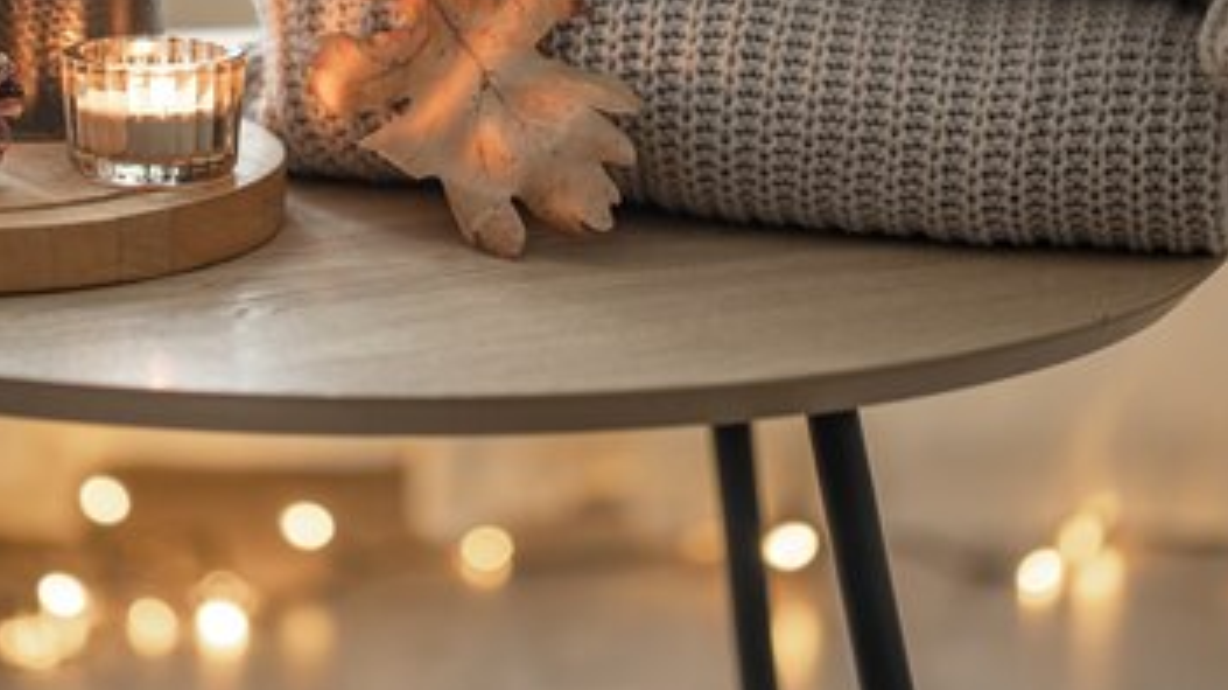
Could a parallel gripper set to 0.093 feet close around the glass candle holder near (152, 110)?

no

